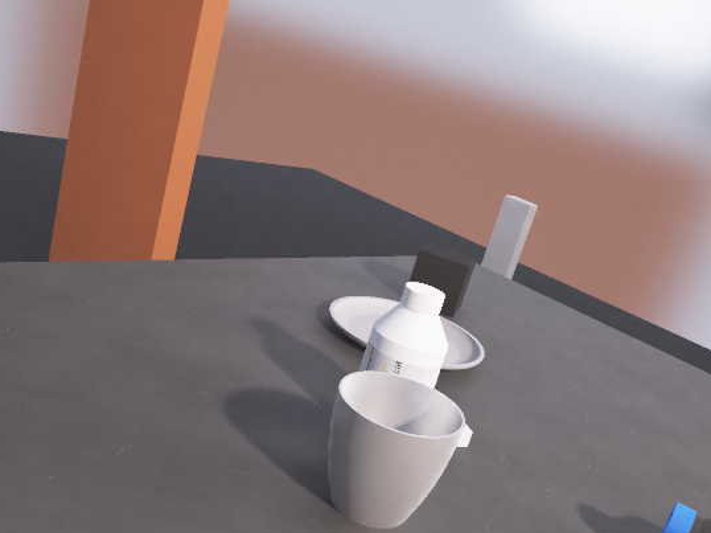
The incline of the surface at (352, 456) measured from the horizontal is 82 deg.
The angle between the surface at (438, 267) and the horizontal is 90 deg.
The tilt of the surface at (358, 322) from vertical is 89 deg.
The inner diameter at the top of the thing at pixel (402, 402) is 0.077 m.
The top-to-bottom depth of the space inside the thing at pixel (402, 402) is 0.072 m.
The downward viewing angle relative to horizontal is 15 deg.
